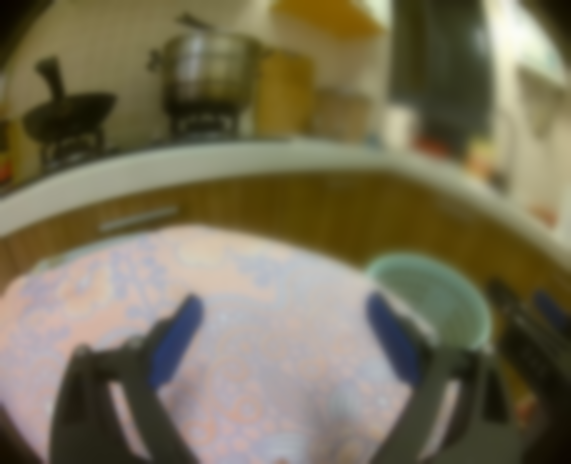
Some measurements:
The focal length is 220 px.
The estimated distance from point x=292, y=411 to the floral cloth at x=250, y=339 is 6.9 centimetres.
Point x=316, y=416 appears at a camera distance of 11.2 centimetres.
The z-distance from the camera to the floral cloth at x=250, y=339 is 16.4 centimetres.
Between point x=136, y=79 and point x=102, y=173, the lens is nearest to point x=102, y=173.
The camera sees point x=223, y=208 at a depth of 39.2 centimetres.
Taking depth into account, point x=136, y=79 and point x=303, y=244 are 85.1 centimetres apart.
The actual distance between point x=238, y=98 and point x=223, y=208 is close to 34.1 centimetres.
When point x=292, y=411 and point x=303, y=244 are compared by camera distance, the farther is point x=303, y=244.
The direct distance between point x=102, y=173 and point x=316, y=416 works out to 36.6 centimetres.
